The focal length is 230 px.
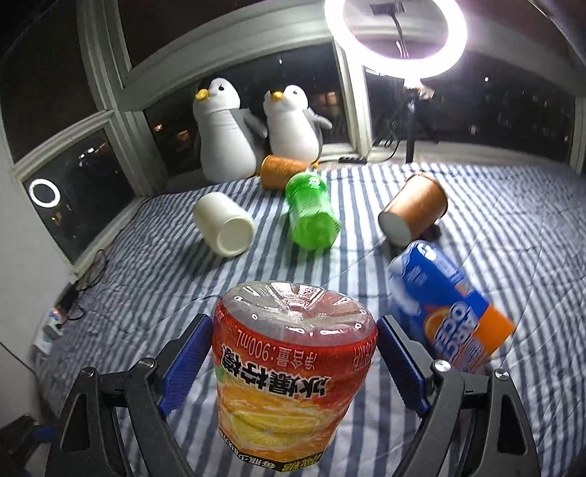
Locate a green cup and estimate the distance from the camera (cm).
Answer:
[311,214], 27.9 cm

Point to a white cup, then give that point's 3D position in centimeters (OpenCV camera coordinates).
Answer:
[225, 227], at (-9.2, -1.6, 30.6)

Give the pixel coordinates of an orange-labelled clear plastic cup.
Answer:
[288, 372]

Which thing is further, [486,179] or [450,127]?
[450,127]

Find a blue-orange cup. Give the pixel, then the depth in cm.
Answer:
(446, 304), 14.6 cm

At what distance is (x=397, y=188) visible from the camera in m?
0.391

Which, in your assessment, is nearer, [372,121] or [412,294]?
[412,294]

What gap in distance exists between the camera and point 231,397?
83 mm

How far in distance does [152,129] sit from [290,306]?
0.866 meters

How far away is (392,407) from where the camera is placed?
0.464ft

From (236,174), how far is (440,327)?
1.755 feet

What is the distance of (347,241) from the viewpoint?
313mm

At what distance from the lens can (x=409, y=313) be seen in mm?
179

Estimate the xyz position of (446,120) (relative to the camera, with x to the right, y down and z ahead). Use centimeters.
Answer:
(42.4, -33.8, 48.0)

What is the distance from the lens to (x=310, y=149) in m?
0.525

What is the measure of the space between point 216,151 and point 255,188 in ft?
0.496

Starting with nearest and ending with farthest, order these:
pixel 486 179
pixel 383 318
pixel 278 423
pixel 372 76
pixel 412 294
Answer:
pixel 278 423 → pixel 383 318 → pixel 412 294 → pixel 486 179 → pixel 372 76

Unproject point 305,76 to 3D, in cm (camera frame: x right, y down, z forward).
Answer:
(3.2, -42.5, 50.0)

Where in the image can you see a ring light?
(396, 33)

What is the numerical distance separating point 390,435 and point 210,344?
159mm

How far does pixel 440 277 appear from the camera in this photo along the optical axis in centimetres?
15.9

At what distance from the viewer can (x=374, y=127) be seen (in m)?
0.537
